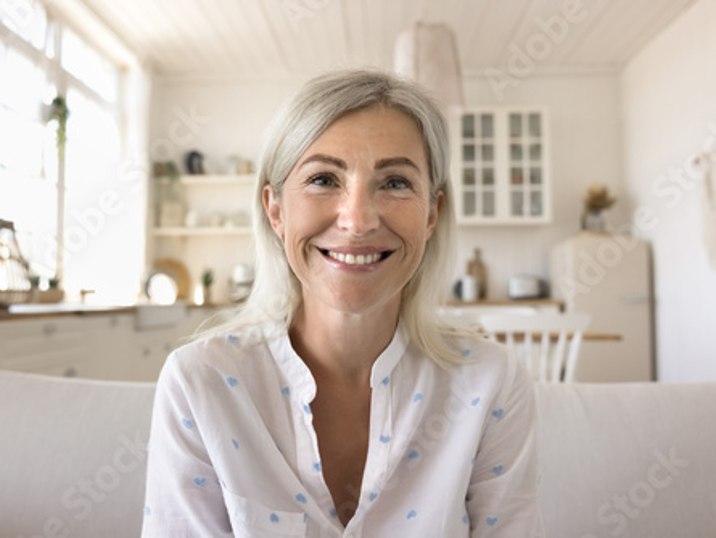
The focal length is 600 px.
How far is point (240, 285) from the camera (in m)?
5.160
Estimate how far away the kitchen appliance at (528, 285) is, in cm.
503.1
